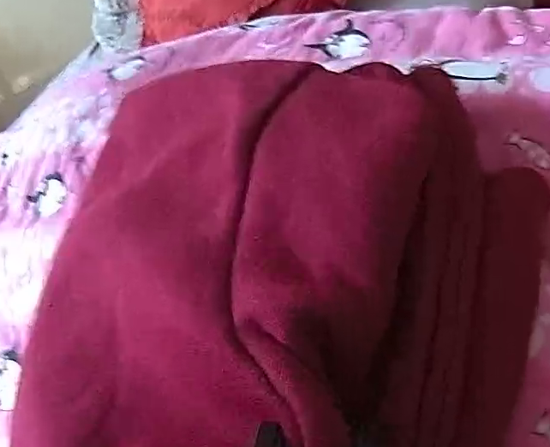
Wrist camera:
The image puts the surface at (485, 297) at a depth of 158mm.
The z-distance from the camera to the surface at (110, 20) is 996mm.
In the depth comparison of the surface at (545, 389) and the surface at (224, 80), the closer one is the surface at (545, 389).
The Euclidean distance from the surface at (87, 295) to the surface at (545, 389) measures 179mm.
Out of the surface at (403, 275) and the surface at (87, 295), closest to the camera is the surface at (403, 275).
